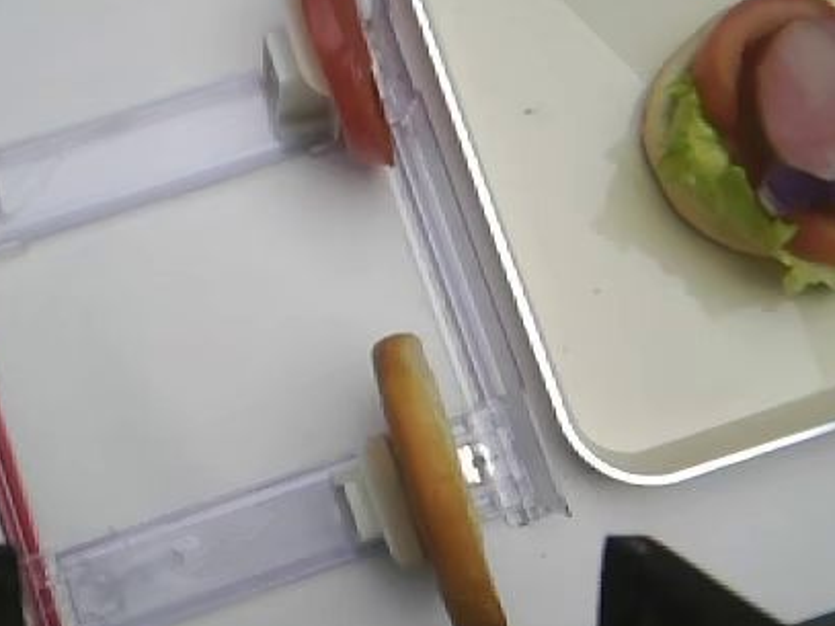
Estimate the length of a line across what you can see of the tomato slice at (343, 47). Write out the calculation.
Physical size ≈ 1.6 cm
Endpoints: (314, 56), (365, 41)
Apparent size = √((365 − 314)² + (56 − 41)²) = 53 px
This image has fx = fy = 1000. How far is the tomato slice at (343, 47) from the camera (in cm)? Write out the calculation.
Depth = focal length × physical size / apparent size = 1000 × 1.6 / 53 = 30.2 cm
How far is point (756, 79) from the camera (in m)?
0.318
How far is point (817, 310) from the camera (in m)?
0.351
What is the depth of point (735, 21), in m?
0.328
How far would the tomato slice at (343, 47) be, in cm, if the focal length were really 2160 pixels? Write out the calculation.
Depth = focal length × physical size / apparent size = 2160 × 1.6 / 53 = 65.2 cm
